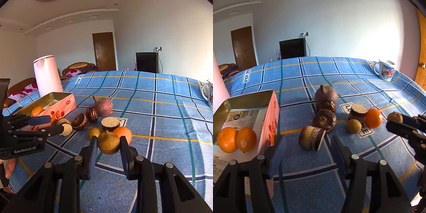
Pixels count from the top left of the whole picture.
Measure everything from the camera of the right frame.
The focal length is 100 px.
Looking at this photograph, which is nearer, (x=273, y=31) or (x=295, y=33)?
(x=295, y=33)

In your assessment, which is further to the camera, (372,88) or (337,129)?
(372,88)

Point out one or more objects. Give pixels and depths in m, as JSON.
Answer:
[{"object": "brown kiwi", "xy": [354, 126], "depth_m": 0.158}, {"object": "purple round root", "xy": [326, 94], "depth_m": 0.197}, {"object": "loose orange", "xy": [373, 117], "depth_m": 0.167}, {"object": "desk", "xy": [343, 73], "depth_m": 0.409}, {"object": "printed mug", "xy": [386, 70], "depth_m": 0.390}, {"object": "open pink tin", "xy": [248, 117], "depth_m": 0.185}]

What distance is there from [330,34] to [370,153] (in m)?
1.724

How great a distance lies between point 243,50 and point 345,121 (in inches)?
179.05

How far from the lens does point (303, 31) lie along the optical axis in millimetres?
1480

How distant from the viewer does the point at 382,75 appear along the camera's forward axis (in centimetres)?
42.7

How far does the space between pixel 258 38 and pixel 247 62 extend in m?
1.128

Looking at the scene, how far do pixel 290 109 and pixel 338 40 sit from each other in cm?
165.9

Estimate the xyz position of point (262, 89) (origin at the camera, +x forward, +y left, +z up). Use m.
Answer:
(0.298, 0.194, 0.063)

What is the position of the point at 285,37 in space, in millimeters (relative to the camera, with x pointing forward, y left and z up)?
(1807, 728, 1611)

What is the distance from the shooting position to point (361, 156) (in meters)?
0.131

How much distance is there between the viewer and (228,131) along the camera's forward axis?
0.109m

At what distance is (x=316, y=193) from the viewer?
89 mm

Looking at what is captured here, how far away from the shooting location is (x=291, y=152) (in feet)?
0.440

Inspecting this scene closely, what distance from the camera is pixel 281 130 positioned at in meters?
0.168

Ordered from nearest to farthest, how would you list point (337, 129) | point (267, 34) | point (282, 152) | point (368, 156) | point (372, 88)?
1. point (282, 152)
2. point (368, 156)
3. point (337, 129)
4. point (372, 88)
5. point (267, 34)

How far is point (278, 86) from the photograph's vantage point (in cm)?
31.1
